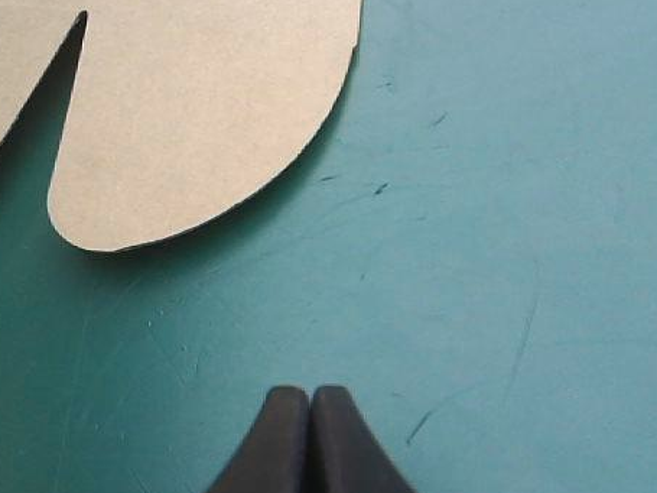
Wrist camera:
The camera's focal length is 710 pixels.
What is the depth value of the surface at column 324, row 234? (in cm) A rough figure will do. 22 cm.
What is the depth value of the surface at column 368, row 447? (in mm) 97 mm.
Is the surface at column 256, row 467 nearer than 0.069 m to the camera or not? No.
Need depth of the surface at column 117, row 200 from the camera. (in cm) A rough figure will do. 22 cm.
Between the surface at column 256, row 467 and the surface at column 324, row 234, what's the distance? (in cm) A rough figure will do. 14 cm.
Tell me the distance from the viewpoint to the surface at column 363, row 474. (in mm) 89 mm.
